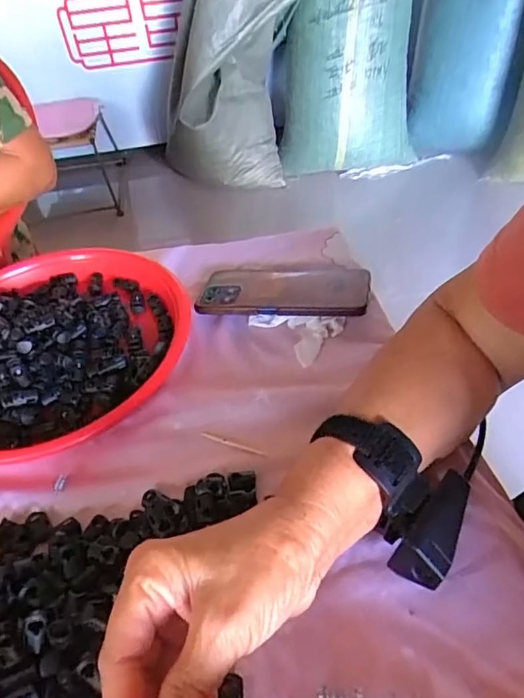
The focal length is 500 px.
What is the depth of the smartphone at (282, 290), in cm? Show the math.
Opposite edges: (201, 290), (370, 290)
Physical span parallel to the image plane ≈ 16.6 cm
Apparent span = 370 - 201 = 169 px
Distance from the camera = focal length · physical span / apparent span = 500 · 16.6 / 169 = 49.1 cm
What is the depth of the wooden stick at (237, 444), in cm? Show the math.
Opposite edges: (201, 434), (266, 455)
Physical span parallel to the image plane ≈ 5.3 cm
Apparent span = √((266 - 201)² + (455 - 434)²) = 68 px
Distance from the camera = focal length · physical span / apparent span = 500 · 5.3 / 68 = 39.0 cm
